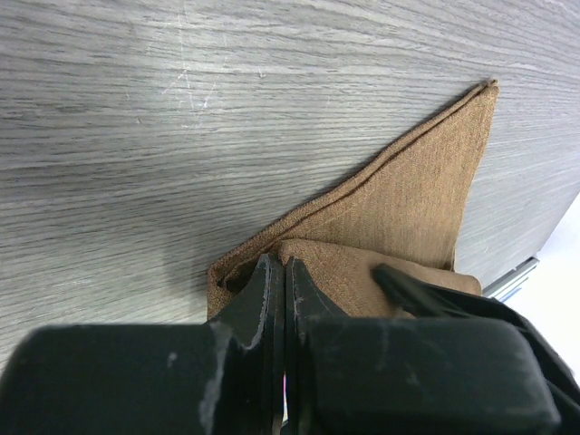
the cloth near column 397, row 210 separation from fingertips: 95 millimetres
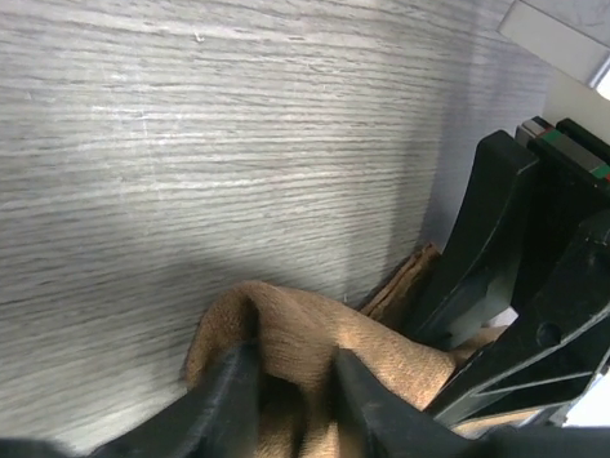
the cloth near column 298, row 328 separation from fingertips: 12 millimetres
